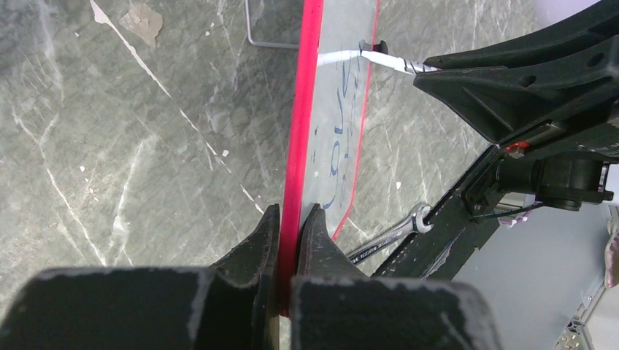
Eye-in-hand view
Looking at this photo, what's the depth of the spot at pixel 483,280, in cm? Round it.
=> 55 centimetres.
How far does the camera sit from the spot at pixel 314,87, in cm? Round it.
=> 11 centimetres.
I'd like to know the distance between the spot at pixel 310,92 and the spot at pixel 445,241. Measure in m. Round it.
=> 0.46 metres.
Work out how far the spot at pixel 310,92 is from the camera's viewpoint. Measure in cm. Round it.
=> 10 centimetres.
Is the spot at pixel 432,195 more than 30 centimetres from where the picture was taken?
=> Yes.
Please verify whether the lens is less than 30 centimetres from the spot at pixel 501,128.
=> Yes.
